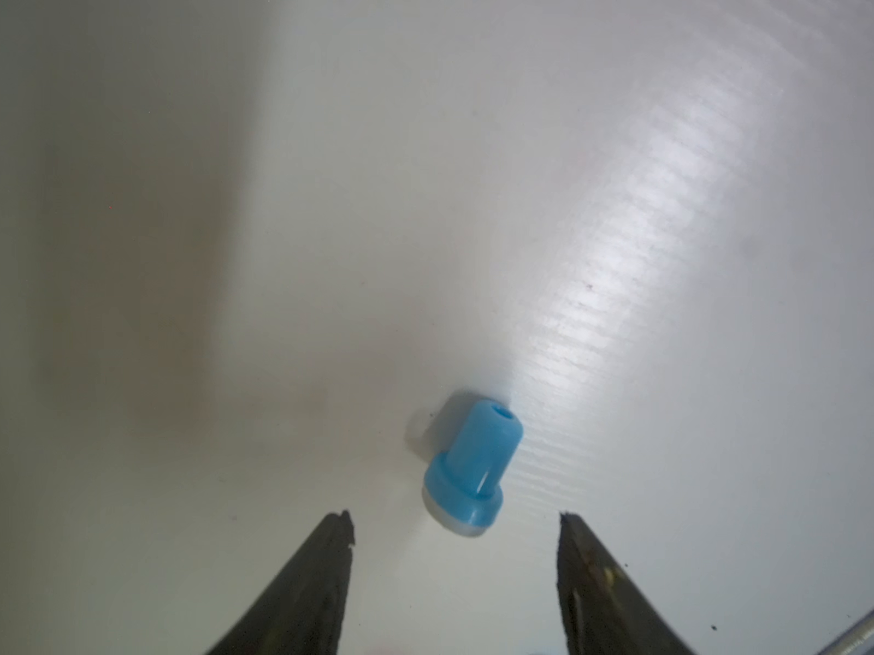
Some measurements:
Break down the path from the hand to the blue stamp at (472, 458) into its three gripper-frame parts. I need it in cm. Return JSON. Use signs: + is right and up and forward.
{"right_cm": 1, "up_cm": 0, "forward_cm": 2}
